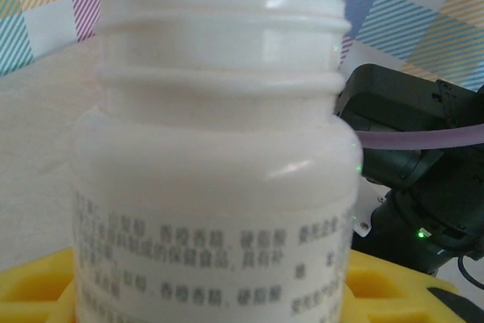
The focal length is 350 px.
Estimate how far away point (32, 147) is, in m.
0.418
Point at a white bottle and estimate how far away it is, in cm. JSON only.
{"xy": [216, 157], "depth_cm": 4.6}
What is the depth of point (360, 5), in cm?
56.3
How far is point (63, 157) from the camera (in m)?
0.416
